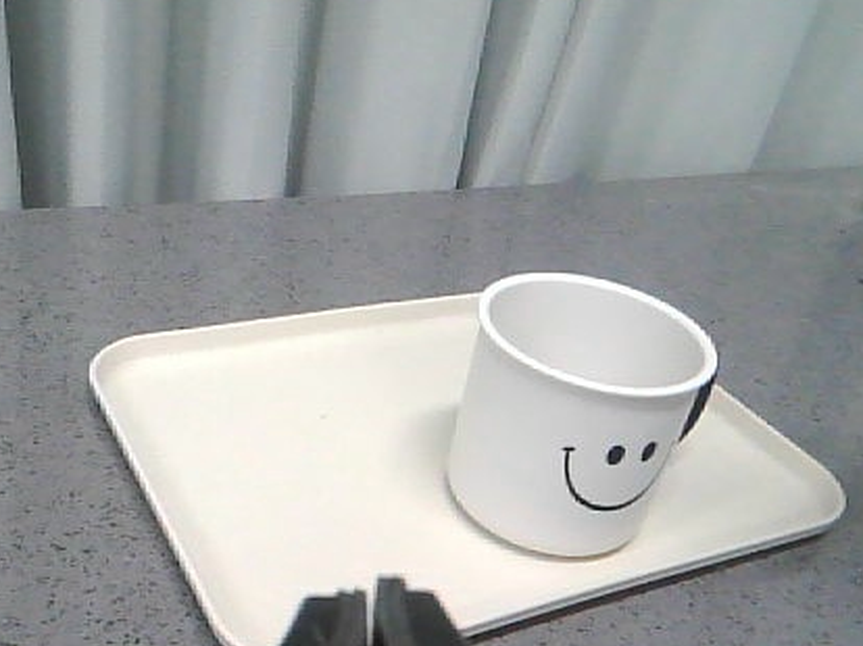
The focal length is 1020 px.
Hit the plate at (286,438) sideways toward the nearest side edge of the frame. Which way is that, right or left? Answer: left
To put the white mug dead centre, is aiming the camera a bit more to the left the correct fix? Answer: no
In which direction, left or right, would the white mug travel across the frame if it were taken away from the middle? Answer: right
